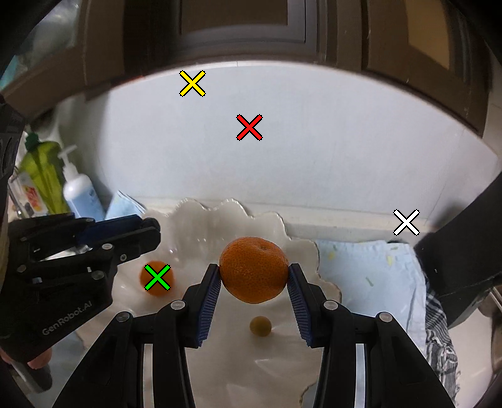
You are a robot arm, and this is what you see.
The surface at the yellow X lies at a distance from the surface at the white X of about 37.4 cm.
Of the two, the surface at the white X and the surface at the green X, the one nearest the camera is the surface at the green X.
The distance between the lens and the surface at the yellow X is 17.1 cm.
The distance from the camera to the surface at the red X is 20.3 cm.
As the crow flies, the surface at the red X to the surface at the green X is 20.4 cm.
